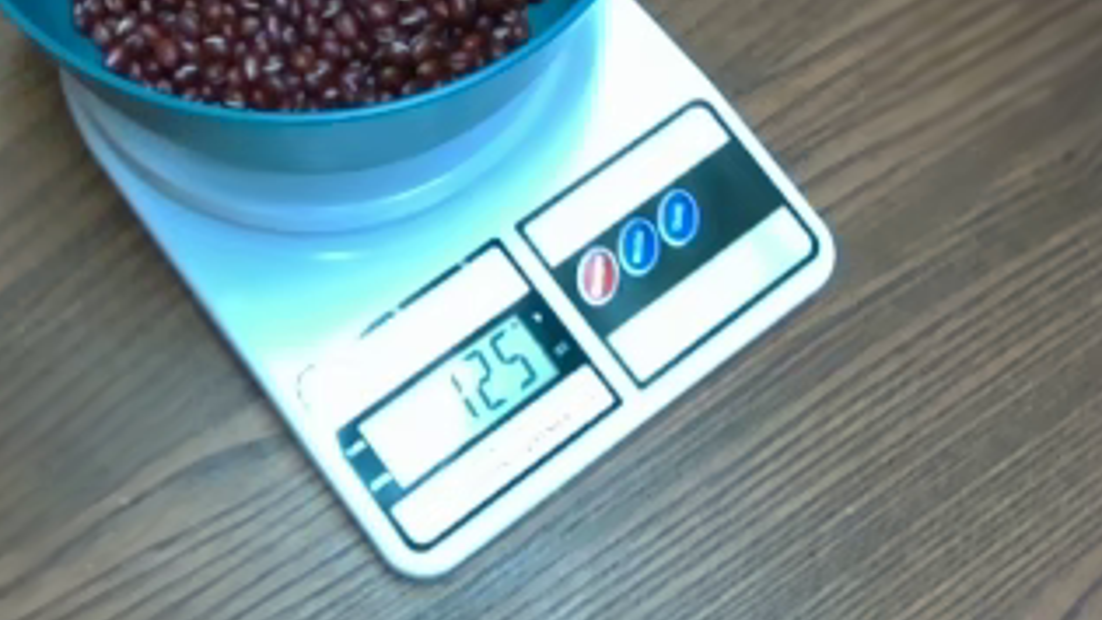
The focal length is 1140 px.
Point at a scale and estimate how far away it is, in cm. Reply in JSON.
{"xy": [474, 299], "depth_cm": 30.3}
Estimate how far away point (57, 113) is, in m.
0.341
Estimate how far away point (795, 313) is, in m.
0.324
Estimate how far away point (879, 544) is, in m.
0.305
